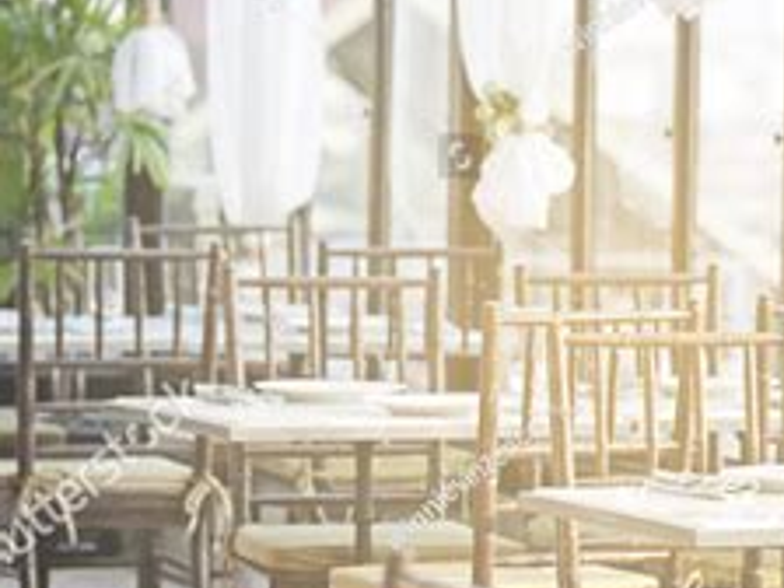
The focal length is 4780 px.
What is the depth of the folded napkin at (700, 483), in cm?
655.1
